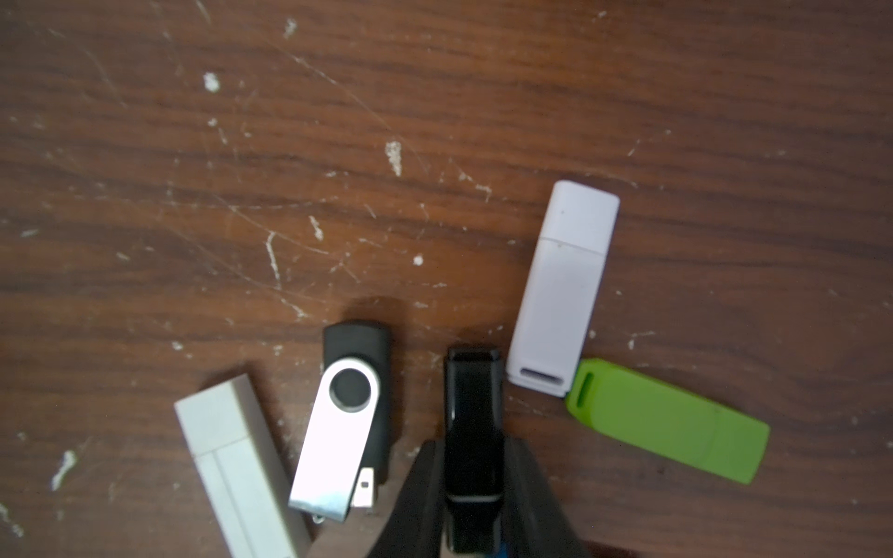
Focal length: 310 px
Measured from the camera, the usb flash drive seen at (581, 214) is four inches away.
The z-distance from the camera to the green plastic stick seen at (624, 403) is four inches.
